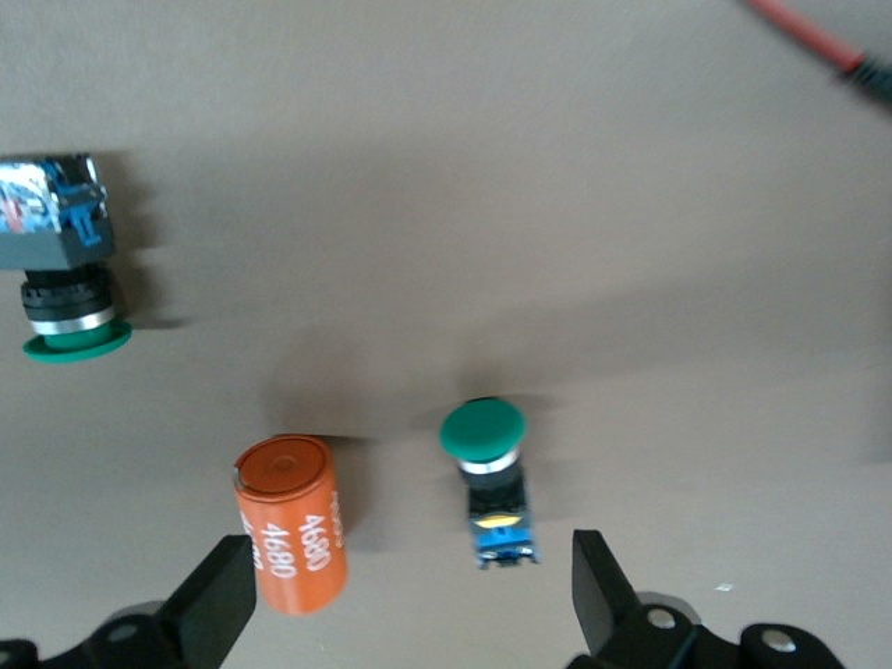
### In image terms, is the orange numbered cylinder left of the end effector?
yes

### In order to align with the green button located at (484, 428), should the arm translate left or right? Tell me briefly.
Right!

### How far should the end effector advance along its axis to be level with the green button located at (484, 428)? A rough figure will do. Tell me briefly.
Roughly 3 inches ahead of the tips.

